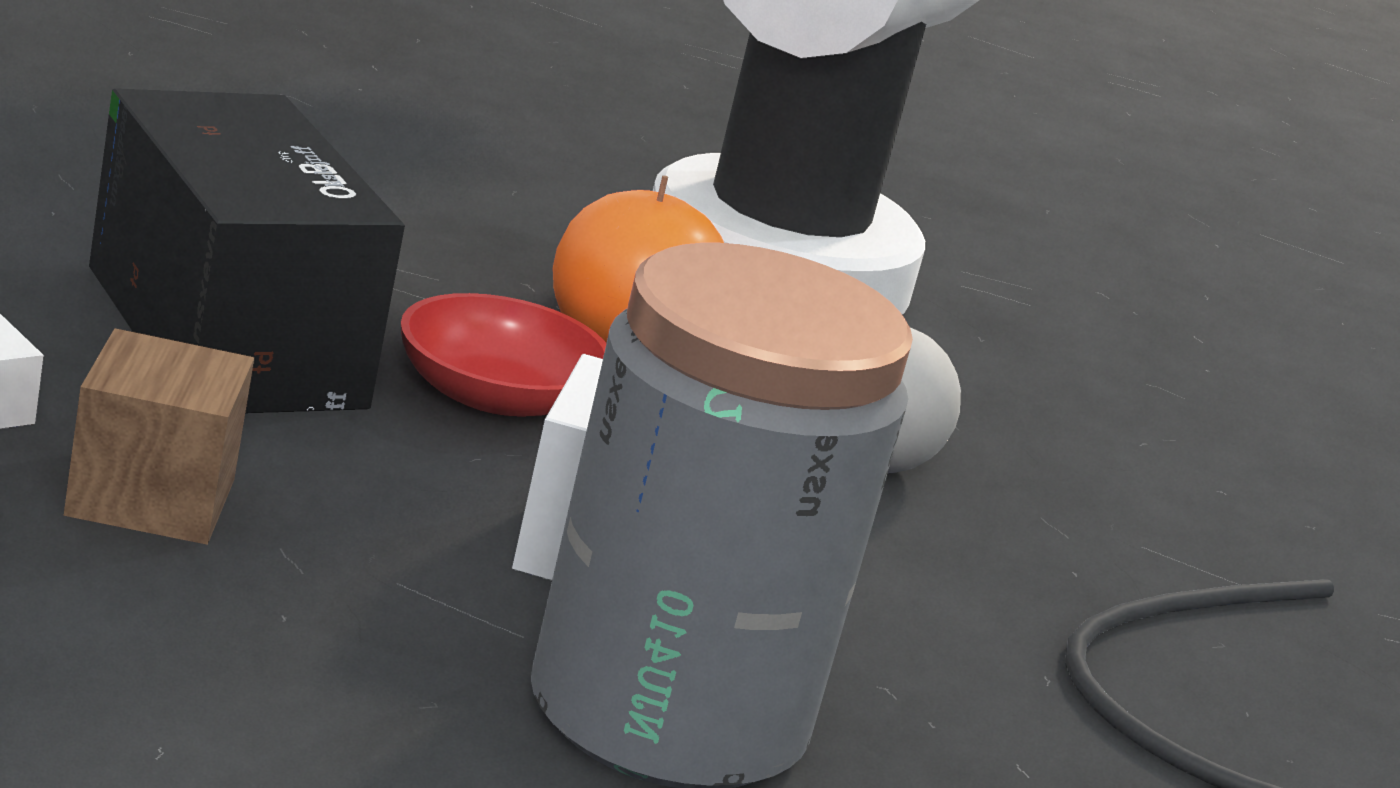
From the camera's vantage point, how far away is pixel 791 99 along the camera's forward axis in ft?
3.359

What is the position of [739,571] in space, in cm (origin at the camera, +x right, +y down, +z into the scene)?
(1.1, 4.9, 67.2)

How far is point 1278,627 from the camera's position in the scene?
2.918 feet

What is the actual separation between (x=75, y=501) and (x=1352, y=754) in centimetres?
42.5

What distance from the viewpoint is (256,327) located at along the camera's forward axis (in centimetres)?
84.3

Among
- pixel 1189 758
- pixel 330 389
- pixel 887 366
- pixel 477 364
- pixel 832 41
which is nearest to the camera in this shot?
pixel 887 366

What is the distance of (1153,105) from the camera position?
148.6 centimetres

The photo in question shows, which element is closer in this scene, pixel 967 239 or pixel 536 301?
pixel 536 301

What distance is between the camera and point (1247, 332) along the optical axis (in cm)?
116.3

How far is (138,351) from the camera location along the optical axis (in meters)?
0.781

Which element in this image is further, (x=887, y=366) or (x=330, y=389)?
(x=330, y=389)

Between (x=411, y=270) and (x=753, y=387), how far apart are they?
379 mm

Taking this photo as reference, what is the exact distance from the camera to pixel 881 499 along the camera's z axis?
91.1cm

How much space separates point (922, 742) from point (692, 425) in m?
0.161

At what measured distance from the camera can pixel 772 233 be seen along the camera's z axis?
1037 millimetres

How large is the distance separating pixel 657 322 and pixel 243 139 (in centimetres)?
28.4

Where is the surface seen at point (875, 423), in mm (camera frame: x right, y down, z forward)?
(48, 8, 671)

